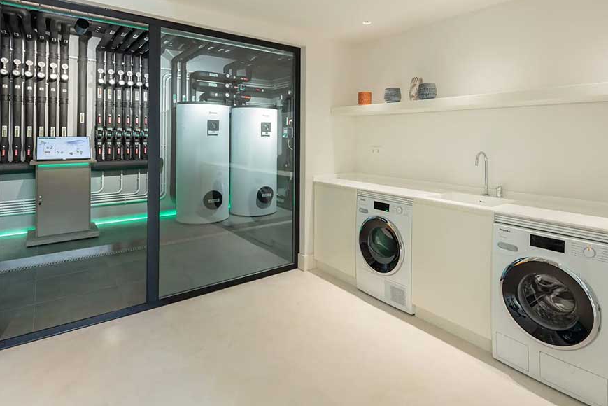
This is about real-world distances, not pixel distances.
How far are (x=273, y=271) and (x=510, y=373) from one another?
233 centimetres

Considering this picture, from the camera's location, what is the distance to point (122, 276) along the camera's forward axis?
3972 mm

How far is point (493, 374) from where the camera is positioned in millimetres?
2322

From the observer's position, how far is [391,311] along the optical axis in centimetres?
320

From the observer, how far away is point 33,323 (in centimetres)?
294

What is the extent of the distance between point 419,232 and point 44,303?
10.4 feet

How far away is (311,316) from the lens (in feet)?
10.1

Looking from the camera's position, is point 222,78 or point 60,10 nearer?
point 60,10

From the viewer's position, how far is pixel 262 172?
3862 mm

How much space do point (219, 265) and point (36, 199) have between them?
2.96 meters

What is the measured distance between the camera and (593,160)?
8.25 feet

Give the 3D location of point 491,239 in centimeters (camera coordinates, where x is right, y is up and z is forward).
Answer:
(120, -23, 244)

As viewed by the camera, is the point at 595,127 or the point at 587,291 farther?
the point at 595,127

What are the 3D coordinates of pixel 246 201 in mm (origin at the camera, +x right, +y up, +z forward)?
(-559, 11, 3779)

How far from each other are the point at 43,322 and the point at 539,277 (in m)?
3.45

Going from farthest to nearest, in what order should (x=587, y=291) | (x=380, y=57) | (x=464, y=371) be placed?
(x=380, y=57) > (x=464, y=371) > (x=587, y=291)

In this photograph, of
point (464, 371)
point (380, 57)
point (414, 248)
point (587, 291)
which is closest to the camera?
point (587, 291)

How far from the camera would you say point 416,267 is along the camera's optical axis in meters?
2.99

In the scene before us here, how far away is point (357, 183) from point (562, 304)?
78.6 inches

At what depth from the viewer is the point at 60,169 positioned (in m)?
5.05

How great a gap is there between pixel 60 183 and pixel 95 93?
4.80 feet

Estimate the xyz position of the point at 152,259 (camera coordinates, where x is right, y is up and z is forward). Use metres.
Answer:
(-1.24, -0.46, 3.19)

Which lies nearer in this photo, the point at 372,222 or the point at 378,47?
the point at 372,222
